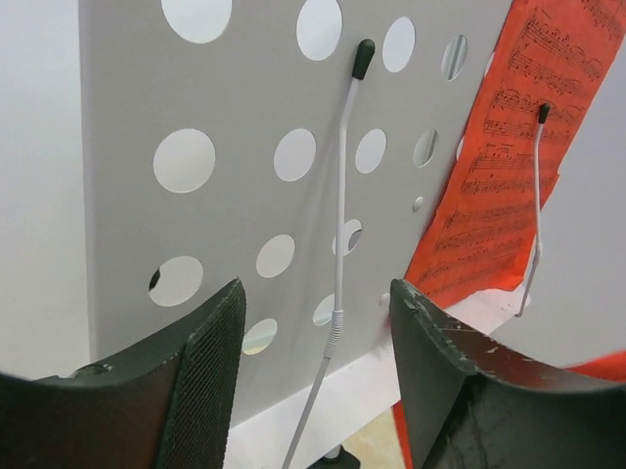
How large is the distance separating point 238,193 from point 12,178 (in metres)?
0.564

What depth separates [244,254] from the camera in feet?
0.520

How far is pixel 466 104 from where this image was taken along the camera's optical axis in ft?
0.709

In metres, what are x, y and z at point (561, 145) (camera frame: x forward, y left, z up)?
(0.346, -0.207, 0.074)

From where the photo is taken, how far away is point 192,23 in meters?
0.108

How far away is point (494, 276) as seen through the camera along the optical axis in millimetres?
383

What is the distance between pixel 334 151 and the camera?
0.166 m

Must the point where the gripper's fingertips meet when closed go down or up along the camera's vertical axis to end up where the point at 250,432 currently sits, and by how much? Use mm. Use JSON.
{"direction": "down", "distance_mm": 80}

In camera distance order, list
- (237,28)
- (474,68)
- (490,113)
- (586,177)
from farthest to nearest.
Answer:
(586,177) → (490,113) → (474,68) → (237,28)

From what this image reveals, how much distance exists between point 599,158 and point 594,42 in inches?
18.72

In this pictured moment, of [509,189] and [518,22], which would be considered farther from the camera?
[509,189]

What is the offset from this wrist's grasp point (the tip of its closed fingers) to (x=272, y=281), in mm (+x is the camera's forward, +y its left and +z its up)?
(29, 19, -1)

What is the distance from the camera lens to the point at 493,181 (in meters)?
0.276

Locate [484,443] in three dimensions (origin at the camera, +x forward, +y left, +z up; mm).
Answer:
(66, -27, -33)

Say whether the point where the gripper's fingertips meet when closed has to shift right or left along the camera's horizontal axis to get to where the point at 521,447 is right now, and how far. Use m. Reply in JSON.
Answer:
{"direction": "right", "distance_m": 0.027}

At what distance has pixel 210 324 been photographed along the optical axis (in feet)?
0.332

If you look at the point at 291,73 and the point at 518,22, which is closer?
the point at 291,73

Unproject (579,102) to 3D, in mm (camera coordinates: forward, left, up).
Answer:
(327, -210, 104)

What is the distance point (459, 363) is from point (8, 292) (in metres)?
0.727

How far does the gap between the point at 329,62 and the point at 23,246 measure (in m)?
0.632

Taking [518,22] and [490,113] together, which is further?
[490,113]

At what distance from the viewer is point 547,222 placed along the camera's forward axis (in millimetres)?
770

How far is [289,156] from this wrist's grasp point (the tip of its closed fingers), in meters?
0.048

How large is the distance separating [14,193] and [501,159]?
0.604 meters

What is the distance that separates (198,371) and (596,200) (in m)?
0.791

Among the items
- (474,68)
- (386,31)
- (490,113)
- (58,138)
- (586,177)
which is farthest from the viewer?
(586,177)

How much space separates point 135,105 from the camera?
0.348 ft
